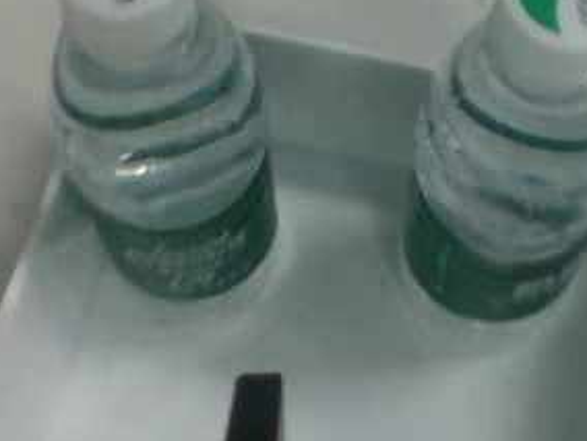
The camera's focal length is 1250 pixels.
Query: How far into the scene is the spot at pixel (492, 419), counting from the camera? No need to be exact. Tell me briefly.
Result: Roughly 43 cm.
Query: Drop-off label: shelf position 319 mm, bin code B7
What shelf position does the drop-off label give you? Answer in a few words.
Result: 319 mm
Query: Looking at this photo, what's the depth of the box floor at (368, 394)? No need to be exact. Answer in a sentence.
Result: I'd say 44 cm.
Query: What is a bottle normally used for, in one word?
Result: Holding
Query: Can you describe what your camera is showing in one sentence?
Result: Two clear bottles with white caps and green labels stand apart in a pale, shallow container, with a dark narrow object poking in from the bottom edge.
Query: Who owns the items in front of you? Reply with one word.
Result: Unknown
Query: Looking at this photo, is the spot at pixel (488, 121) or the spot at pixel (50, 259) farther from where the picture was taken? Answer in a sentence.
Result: It would be the spot at pixel (50, 259).
